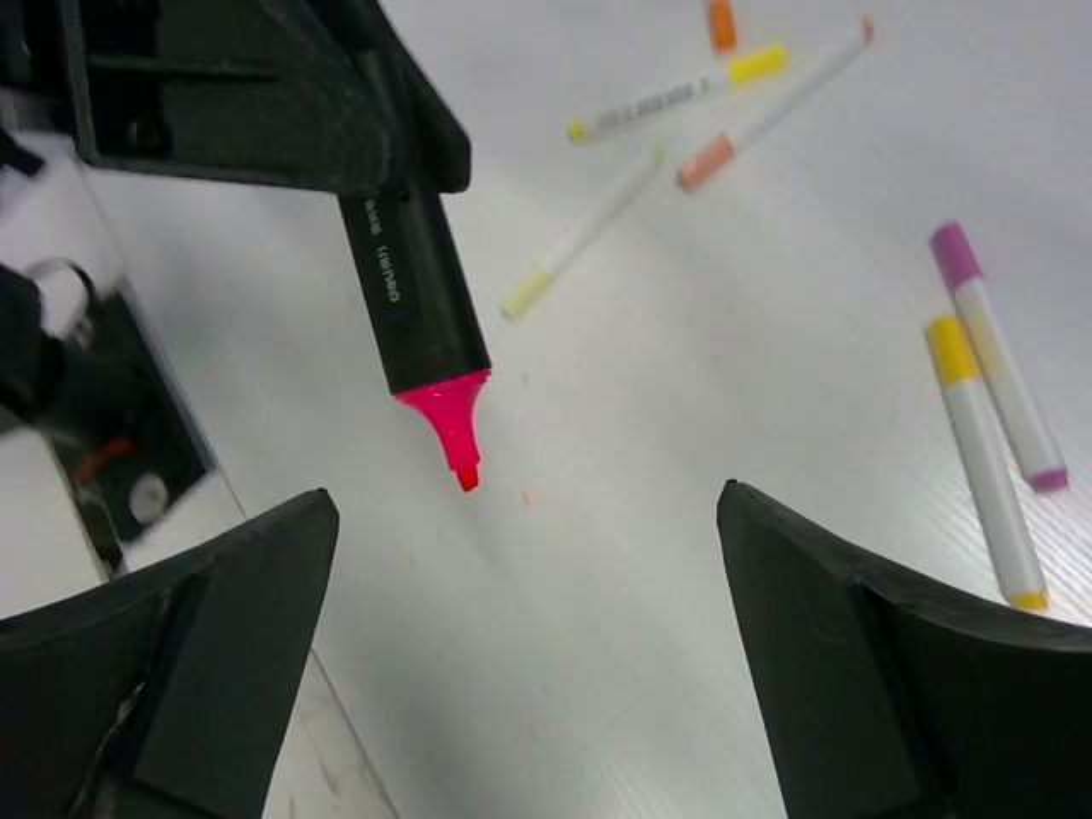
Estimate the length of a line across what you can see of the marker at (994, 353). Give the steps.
Real size ≈ 12.2 cm
Edges: (943, 228), (1052, 491)
Apparent size = √((1052 - 943)² + (491 - 228)²) = 285 px
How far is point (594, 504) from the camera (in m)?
0.33
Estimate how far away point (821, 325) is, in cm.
31.2
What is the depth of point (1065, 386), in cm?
27.0
